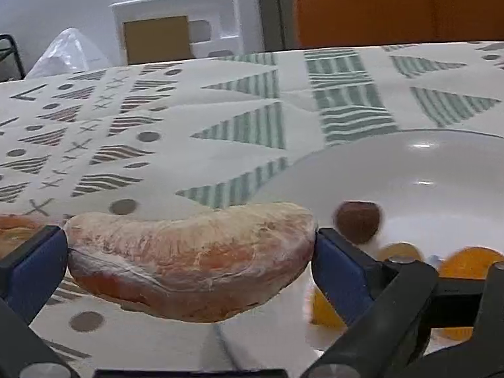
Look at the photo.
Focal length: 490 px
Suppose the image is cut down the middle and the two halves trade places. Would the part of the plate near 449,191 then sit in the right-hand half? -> no
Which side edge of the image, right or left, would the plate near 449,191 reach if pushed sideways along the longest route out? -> left
